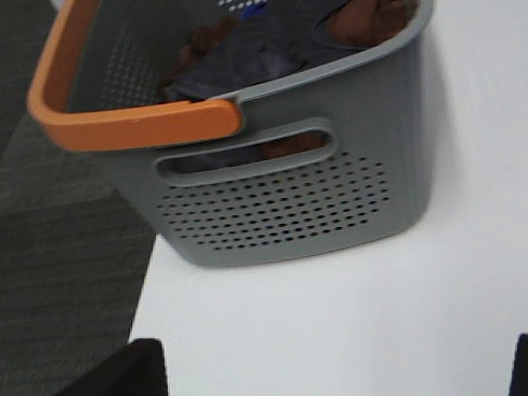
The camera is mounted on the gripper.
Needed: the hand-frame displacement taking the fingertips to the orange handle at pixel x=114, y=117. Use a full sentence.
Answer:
The displacement from the fingertips to the orange handle at pixel x=114, y=117 in the end-effector frame is 0.126 metres to the left, 0.026 metres up and 0.213 metres forward.
